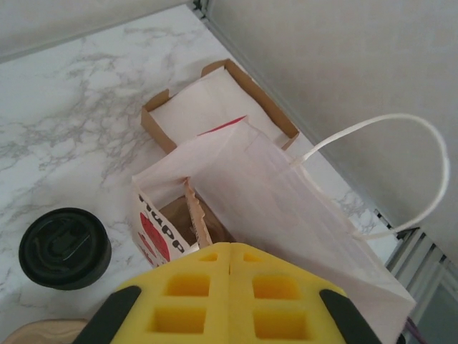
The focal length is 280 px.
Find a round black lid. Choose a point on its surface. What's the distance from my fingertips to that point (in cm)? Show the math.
Where the fingertips would meet: at (230, 258), depth ≈ 9.5 cm
Round black lid: at (66, 247), depth ≈ 30.4 cm
Forward = object depth - fingertip depth = 30.4 - 9.5 = 20.9 cm
Right of the fingertips ≈ -17.8 cm
Down from the fingertips ≈ 5.4 cm
Distance = √(forward² + right² + down²) = √(20.9² + (-17.8)² + 5.4²) = 28.0 cm
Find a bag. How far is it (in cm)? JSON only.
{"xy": [261, 193], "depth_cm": 30.3}
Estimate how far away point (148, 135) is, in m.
0.493
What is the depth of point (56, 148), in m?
0.438
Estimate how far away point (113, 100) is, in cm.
49.9
